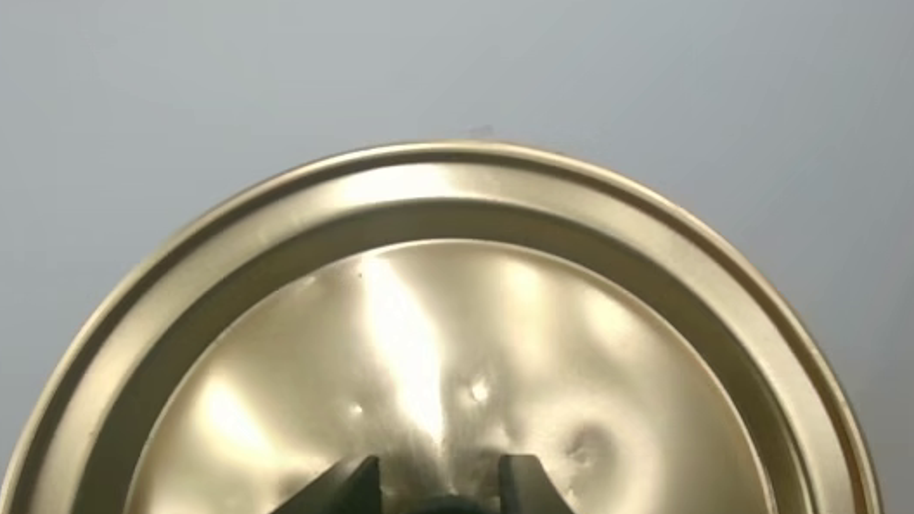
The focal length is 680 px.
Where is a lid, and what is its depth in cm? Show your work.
Location: (437, 308)
Endpoints: (58, 371), (865, 458)
Size in pixels = √((865 − 58)² + (458 − 371)²) = 812 px
Physical size ≈ 16.0 cm
Distance = focal length × physical size / size in pixels = 680 × 16.0 / 812 = 13.4 cm
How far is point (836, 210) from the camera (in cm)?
41.6
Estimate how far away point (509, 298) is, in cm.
14.1
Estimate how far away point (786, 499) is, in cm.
13.4
